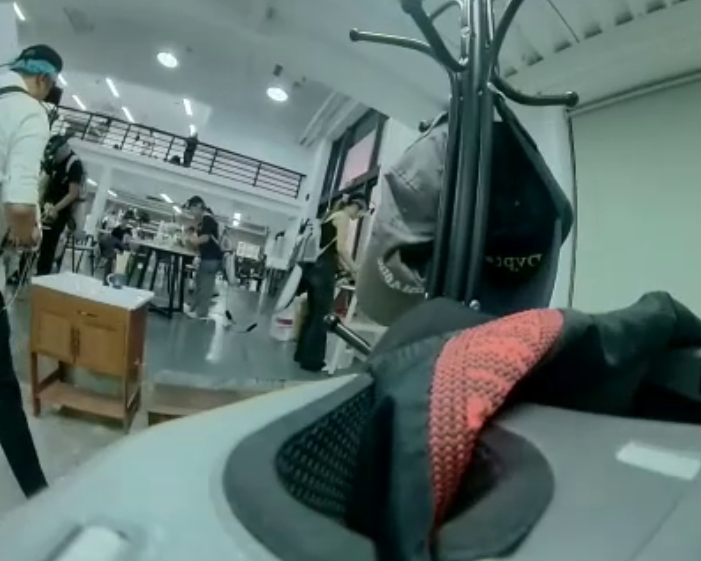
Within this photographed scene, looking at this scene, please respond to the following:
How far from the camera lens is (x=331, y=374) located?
222.3 cm

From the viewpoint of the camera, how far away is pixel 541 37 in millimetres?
1079

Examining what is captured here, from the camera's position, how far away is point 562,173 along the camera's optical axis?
1329 mm

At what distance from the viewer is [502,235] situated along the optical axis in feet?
0.857

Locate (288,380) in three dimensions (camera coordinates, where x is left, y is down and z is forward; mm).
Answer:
(484, 781, 2040)

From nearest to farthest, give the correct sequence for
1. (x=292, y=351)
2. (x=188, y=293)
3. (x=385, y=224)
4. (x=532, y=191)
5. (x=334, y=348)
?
1. (x=532, y=191)
2. (x=385, y=224)
3. (x=334, y=348)
4. (x=292, y=351)
5. (x=188, y=293)

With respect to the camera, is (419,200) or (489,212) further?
(419,200)

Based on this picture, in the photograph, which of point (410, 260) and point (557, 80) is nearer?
point (410, 260)

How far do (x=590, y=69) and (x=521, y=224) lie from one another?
6.594 ft

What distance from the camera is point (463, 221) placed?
0.241m

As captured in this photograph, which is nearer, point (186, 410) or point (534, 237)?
point (534, 237)

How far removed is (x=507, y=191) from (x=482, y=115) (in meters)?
0.090

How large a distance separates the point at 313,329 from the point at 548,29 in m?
2.913

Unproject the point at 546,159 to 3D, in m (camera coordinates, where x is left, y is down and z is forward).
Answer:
(-1.308, -0.784, 1.383)

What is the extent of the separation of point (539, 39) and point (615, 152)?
3.111ft

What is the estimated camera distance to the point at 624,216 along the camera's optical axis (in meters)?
1.099

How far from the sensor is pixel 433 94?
6.632ft

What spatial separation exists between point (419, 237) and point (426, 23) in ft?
0.743

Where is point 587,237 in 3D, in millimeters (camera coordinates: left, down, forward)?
(-1506, -235, 1310)

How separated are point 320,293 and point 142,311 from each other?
1.316 meters

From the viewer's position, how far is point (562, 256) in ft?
4.384

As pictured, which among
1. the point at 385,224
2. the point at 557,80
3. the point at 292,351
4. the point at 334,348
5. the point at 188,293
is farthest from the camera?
the point at 188,293

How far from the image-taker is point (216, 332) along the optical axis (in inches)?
105.92
